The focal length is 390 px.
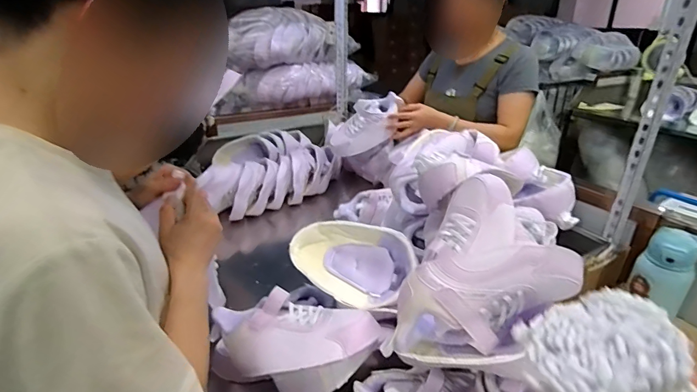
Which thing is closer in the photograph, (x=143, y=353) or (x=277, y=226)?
(x=143, y=353)

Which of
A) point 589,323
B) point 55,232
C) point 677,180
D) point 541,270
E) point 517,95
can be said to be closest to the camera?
point 589,323

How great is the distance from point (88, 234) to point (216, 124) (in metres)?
1.391

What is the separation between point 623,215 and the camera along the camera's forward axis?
30.26 inches

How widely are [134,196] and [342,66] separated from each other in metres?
1.329

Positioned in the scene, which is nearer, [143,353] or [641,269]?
[143,353]

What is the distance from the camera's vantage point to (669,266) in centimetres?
68.6

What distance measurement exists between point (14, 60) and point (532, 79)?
1.167 meters

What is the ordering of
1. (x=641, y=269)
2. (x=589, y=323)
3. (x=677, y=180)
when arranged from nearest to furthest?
(x=589, y=323)
(x=641, y=269)
(x=677, y=180)

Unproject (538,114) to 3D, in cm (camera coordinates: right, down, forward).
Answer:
(122.5, -52.9, 256.6)

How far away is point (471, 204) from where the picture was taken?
64.4 cm

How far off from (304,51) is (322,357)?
1.483 metres

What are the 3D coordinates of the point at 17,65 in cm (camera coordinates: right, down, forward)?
(-29.6, -11.7, 33.6)

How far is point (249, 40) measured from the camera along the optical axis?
162.1 cm

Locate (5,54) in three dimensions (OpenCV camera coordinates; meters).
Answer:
(-0.308, -0.127, 0.336)

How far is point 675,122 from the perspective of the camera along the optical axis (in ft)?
7.186

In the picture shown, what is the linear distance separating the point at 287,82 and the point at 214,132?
375 millimetres

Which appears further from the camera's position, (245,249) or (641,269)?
(245,249)

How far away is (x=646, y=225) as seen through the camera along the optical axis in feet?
2.584

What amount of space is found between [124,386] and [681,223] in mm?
925

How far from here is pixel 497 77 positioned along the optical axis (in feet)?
3.841

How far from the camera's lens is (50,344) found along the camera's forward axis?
11.31 inches

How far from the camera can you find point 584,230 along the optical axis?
88.5 cm
